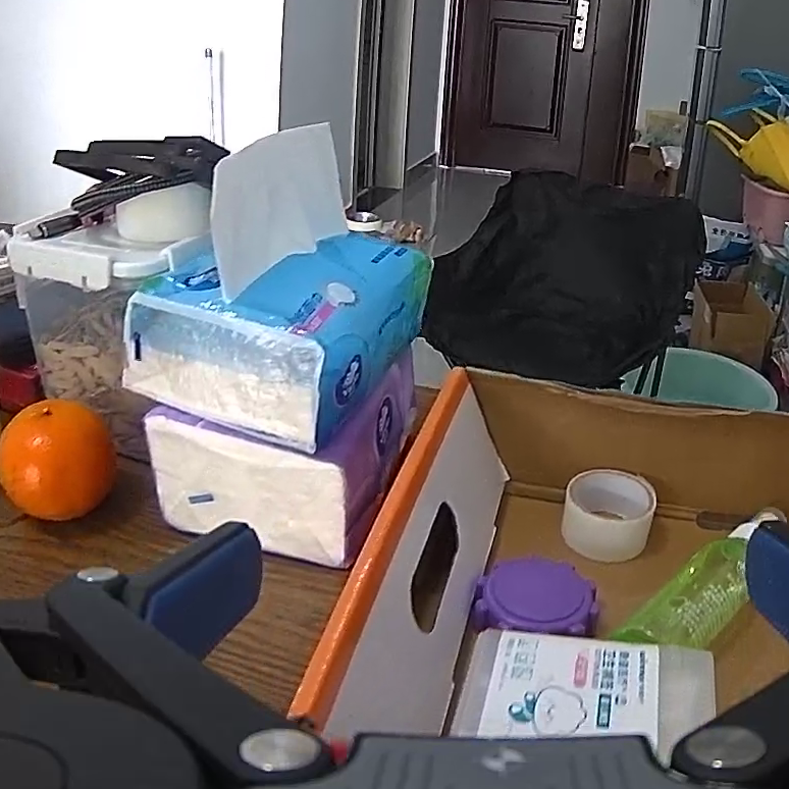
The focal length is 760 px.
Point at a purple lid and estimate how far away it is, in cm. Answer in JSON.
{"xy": [536, 594], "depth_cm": 30.6}
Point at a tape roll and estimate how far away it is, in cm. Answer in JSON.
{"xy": [610, 513], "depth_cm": 38.3}
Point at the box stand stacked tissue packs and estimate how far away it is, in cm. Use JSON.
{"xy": [281, 396], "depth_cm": 30.0}
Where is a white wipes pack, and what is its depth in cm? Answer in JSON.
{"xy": [584, 683], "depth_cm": 23.1}
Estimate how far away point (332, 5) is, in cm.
277.2
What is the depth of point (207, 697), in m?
0.066
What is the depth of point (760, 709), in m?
0.066
